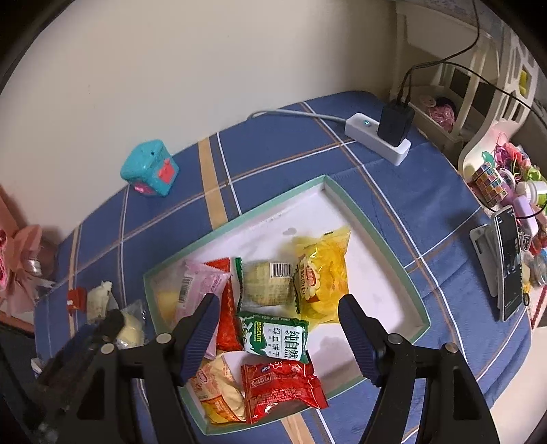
Q: Between the point at 383,296 and the point at 160,95, which is further from where the shot was taken?
A: The point at 160,95.
Q: Work out how far the point at 291,317 is from the camera's viewpoint. Measure in meters.
A: 0.229 m.
Q: Taking depth into account, what's the distance between the point at 278,106 and the point at 306,404? Measure in meters.
A: 0.507 m.
Q: Is it the point at 306,404 or the point at 278,106 that's farther from the camera?
A: The point at 278,106.
Q: Say the depth of the point at 377,171. Measure in meters.
A: 0.291 m.
